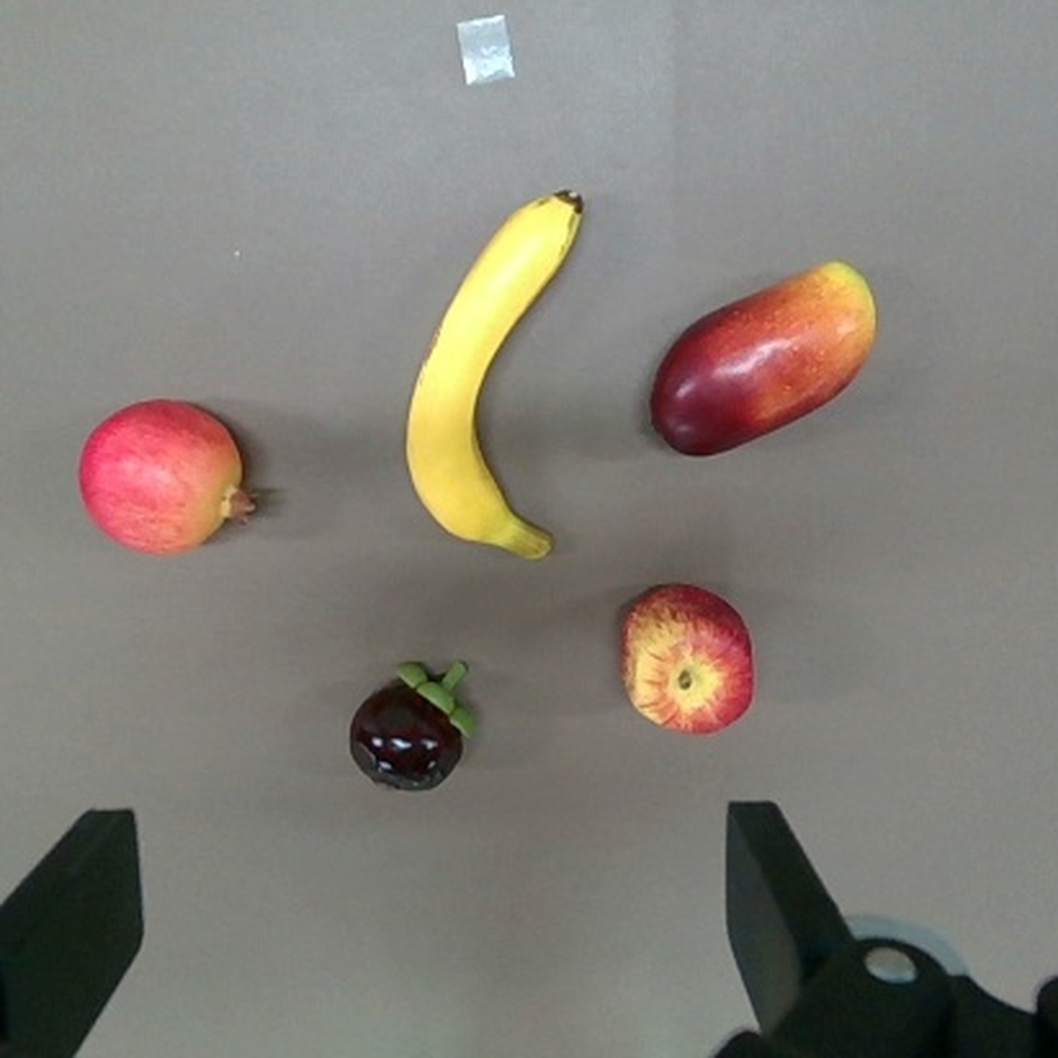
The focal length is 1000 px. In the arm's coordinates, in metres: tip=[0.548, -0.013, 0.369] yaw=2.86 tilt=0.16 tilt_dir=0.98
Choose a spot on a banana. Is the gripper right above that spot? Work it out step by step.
Banana: pixel (474, 374)
Going straight down, the gripper lands at: (517, 397)
Gap right in the image ≈ -0.020 m
Gap up in the image ≈ 0.018 m
Image right, in the arm's axes = (cos(yaw), sin(yaw)) = (cos(2.86), sin(2.86)) = (-0.961, 0.278)
Image up, in the arm's axes = (-sin(yaw), cos(yaw)) = (-0.278, -0.961)
Move = gap right × image right + gap up × image up = -0.020 × (-0.961, 0.278) + 0.018 × (-0.278, -0.961) = (0.014, -0.023) m
Goal = tip + move = (0.548, -0.013) + (0.014, -0.023) = (0.562, -0.036) m
Distance to move = √(0.014² + (-0.023)²) = 0.027 m
Lined up (within 0.02 m)? 0.027 ≥ 0.02, so no
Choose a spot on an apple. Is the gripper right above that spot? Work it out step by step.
Apple: pixel (688, 657)
Going straight down, the gripper lands at: (517, 397)
Gap right in the image ≈ 0.085 m
Gap up in the image ≈ -0.120 m
Image right, in the arm's axes = (cos(yaw), sin(yaw)) = (cos(2.86), sin(2.86)) = (-0.961, 0.278)
Image up, in the arm's axes = (-sin(yaw), cos(yaw)) = (-0.278, -0.961)
Move = gap right × image right + gap up × image up = 0.085 × (-0.961, 0.278) + (-0.120) × (-0.278, -0.961) = (-0.048, 0.139) m
Goal = tip + move = (0.548, -0.013) + (-0.048, 0.139) = (0.500, 0.126) m
Distance to move = √((-0.048)² + 0.139²) = 0.147 m
Lined up (within 0.02 m)? 0.147 ≥ 0.02, so no
